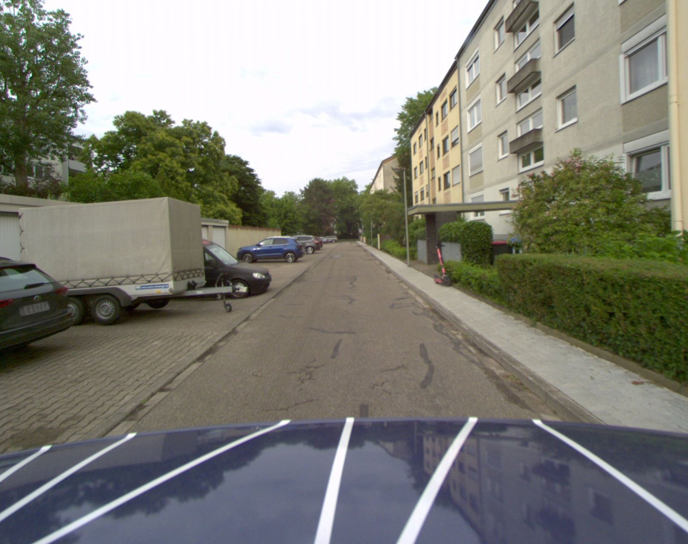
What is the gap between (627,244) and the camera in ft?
22.0

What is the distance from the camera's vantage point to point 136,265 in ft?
24.0

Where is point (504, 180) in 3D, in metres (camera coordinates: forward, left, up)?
(17.38, -7.87, 4.52)

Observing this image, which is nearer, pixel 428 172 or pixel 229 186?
pixel 428 172

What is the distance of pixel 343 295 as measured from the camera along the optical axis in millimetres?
10216

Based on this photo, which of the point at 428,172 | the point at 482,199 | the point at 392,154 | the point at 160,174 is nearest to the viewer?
the point at 482,199

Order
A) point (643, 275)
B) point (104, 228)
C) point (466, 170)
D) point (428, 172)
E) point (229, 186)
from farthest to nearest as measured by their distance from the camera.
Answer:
point (229, 186)
point (428, 172)
point (466, 170)
point (104, 228)
point (643, 275)

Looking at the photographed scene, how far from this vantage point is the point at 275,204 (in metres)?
76.1

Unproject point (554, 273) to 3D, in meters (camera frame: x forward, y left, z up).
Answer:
(4.88, -2.84, -0.01)

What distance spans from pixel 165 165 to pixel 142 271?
25.1 metres

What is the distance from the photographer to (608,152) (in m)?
10.2

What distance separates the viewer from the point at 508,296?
20.4 feet

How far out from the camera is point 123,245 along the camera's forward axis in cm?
728

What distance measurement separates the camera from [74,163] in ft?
127

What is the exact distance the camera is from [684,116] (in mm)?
5752

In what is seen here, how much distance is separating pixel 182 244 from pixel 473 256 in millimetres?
8041

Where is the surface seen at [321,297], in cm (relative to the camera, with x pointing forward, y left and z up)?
(1022, 62, -67)

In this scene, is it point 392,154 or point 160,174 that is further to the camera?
point 392,154

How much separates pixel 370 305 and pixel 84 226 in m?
6.25

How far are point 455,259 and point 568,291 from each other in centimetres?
796

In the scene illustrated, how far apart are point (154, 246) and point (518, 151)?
14434 millimetres

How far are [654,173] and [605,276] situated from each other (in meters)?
9.13

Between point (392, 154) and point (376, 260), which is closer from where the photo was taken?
point (376, 260)
